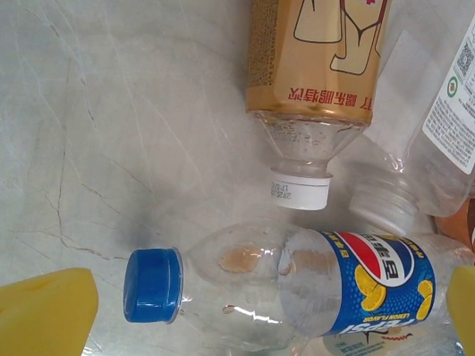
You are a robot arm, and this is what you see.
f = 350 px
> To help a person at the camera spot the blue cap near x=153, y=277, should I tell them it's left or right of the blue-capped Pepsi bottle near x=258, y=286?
left
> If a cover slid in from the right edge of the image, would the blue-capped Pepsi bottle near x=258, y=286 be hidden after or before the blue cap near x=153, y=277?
before
